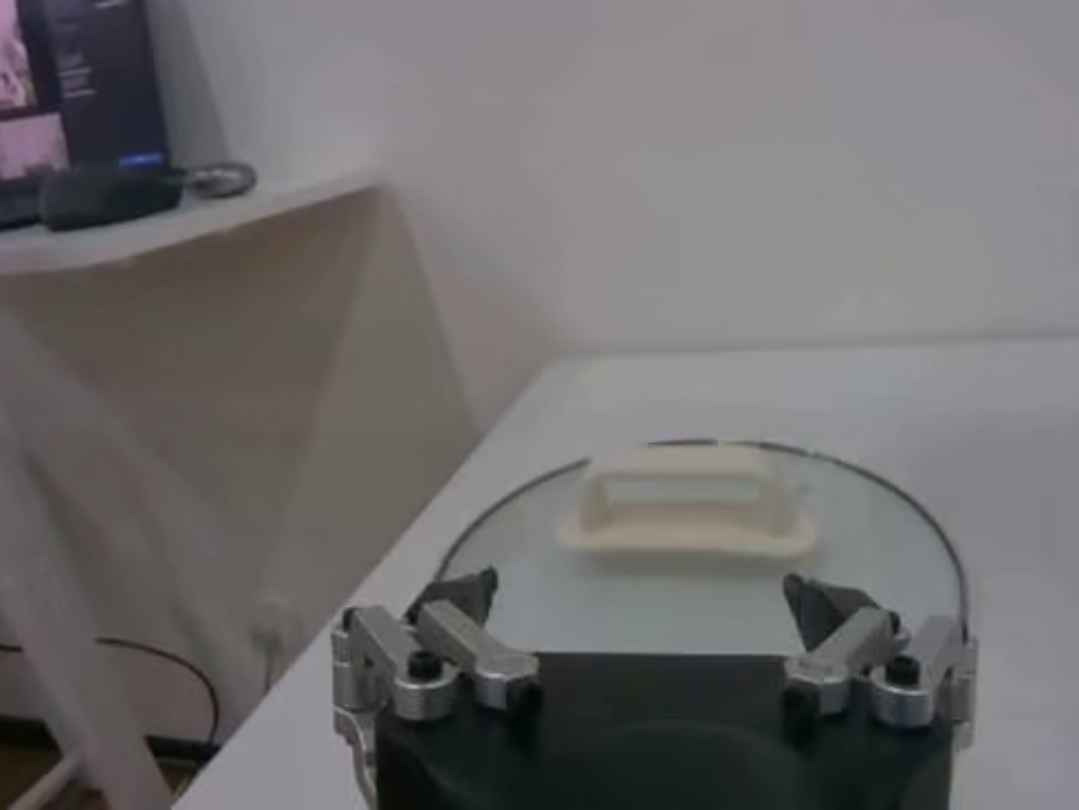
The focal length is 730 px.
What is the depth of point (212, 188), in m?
0.574
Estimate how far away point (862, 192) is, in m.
0.621
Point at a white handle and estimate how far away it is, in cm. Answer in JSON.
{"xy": [672, 498], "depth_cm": 38.1}
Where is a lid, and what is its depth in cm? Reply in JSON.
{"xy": [584, 599], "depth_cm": 37.8}
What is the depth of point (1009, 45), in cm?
55.7
